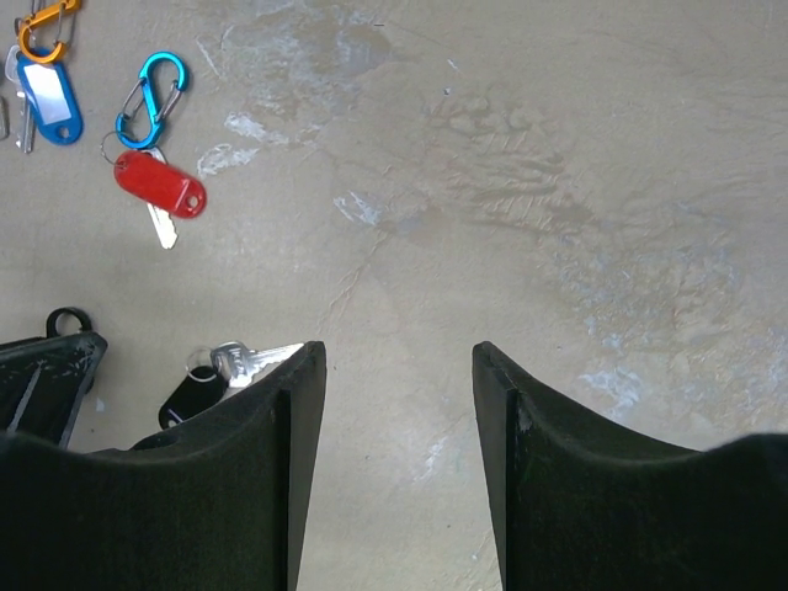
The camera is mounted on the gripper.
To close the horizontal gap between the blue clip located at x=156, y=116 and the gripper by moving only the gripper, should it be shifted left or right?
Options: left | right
left

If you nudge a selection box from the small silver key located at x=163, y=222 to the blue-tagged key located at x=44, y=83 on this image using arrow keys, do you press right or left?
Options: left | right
left

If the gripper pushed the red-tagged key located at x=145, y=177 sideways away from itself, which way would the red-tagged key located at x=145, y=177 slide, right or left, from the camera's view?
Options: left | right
left

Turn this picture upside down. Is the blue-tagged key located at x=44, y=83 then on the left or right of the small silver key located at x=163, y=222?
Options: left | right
right

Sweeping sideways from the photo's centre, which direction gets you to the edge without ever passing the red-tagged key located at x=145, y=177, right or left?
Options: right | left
right

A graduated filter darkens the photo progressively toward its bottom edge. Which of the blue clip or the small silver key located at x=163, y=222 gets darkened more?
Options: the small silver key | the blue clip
the small silver key

